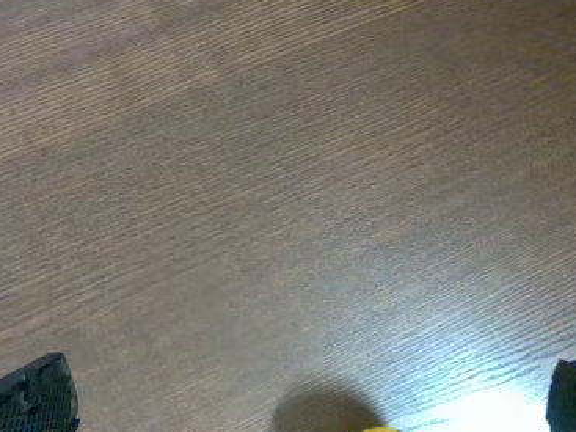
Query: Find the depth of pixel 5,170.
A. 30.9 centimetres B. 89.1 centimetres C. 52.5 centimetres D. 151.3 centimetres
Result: A
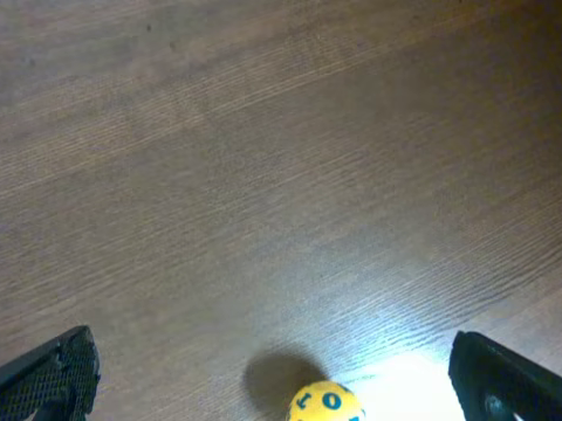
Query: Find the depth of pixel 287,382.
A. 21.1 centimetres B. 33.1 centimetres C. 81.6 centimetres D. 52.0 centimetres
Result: B
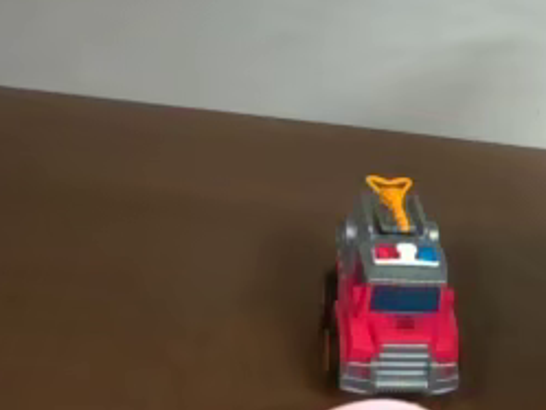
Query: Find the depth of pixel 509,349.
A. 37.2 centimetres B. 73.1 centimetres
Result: A
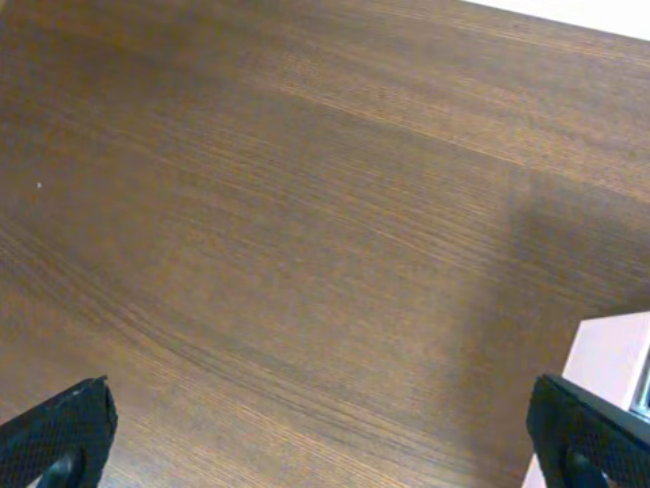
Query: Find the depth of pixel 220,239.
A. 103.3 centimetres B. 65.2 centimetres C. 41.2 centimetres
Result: C
